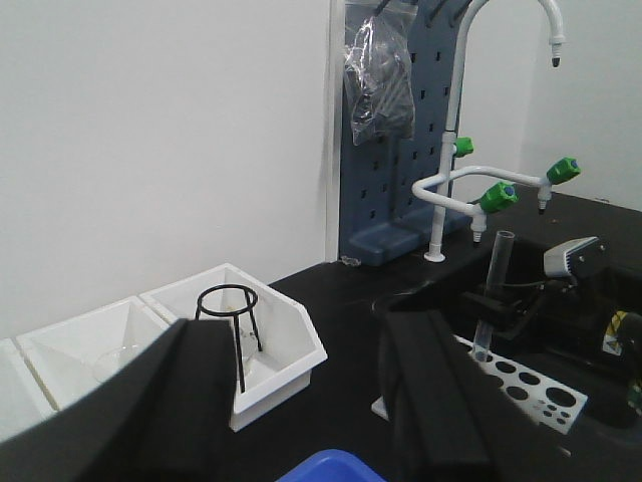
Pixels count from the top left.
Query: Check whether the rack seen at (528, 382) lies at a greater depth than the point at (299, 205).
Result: No.
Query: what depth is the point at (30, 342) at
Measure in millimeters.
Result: Around 610 millimeters.
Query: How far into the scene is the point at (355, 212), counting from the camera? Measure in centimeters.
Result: Around 105.7 centimeters.
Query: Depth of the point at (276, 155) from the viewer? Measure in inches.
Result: Around 35.4 inches.
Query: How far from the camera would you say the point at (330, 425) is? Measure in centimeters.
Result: Around 63.7 centimeters.
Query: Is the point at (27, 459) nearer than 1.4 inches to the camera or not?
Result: No.
